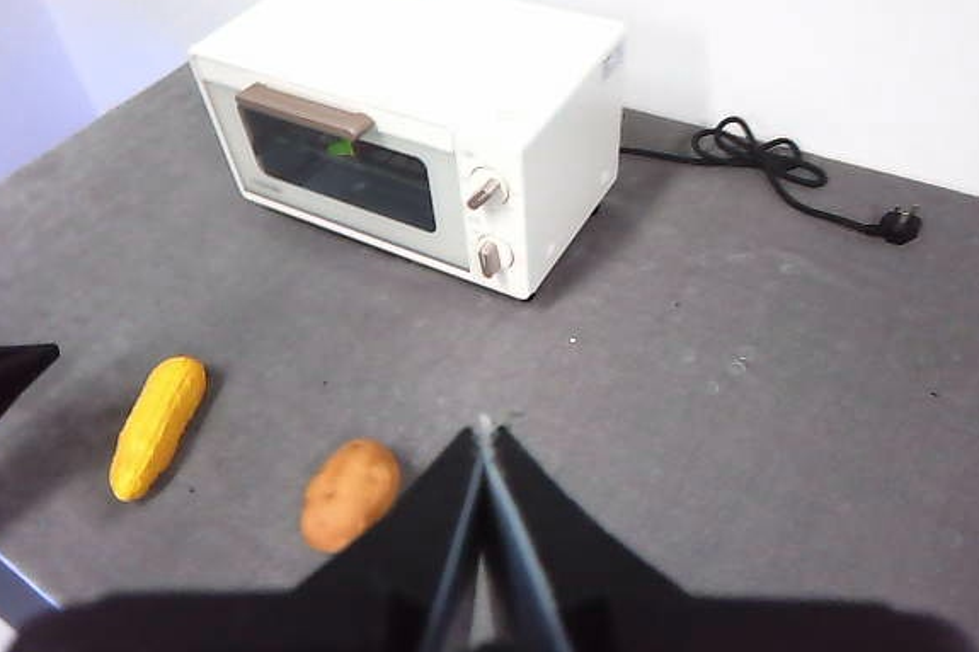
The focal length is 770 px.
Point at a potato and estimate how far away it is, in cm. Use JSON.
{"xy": [349, 491], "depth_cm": 55.9}
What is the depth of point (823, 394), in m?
0.653
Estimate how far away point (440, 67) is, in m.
0.668
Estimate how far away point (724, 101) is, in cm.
88.3
